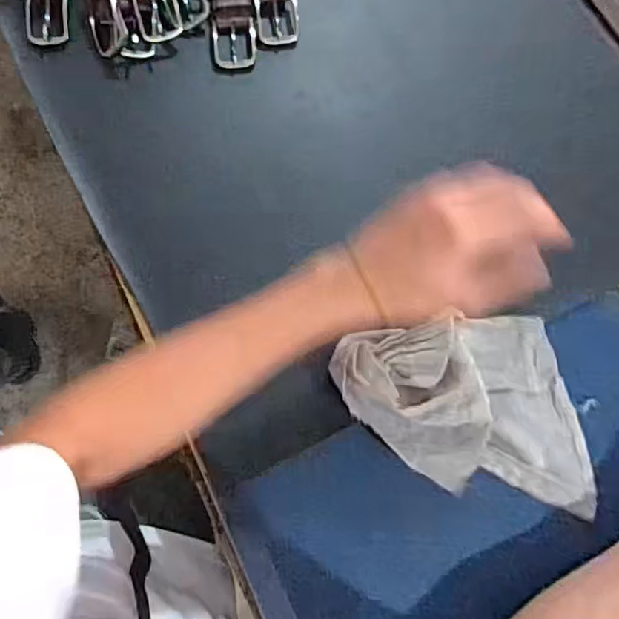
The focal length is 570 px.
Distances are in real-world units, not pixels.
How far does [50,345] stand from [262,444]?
92.8 cm

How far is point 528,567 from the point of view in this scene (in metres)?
0.501

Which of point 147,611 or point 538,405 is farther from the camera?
point 538,405

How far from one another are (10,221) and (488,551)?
48.36 inches

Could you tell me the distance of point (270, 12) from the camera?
553mm

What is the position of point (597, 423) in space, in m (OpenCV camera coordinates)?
(0.234, 0.090, 0.525)

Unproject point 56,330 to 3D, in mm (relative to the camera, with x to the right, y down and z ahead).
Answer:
(-579, 47, 1238)

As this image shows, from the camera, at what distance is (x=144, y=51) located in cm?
52.9

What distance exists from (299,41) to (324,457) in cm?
40.6

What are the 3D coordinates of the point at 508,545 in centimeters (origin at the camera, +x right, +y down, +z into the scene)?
(15.2, 18.2, 50.0)

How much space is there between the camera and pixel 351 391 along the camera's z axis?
483 millimetres

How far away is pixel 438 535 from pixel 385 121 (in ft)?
1.242

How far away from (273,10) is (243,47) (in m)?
0.052

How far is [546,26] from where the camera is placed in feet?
1.984

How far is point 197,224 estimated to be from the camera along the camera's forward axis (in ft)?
1.689

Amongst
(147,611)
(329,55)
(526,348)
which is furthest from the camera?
(329,55)

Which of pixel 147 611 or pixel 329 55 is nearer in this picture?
pixel 147 611

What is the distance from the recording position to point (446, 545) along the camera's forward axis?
49.4cm

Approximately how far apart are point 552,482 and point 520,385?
0.077m

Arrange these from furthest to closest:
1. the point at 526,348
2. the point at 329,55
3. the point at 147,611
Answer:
1. the point at 329,55
2. the point at 526,348
3. the point at 147,611

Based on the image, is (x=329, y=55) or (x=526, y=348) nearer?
(x=526, y=348)

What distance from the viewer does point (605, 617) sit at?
45.7cm

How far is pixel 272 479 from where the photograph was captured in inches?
18.77
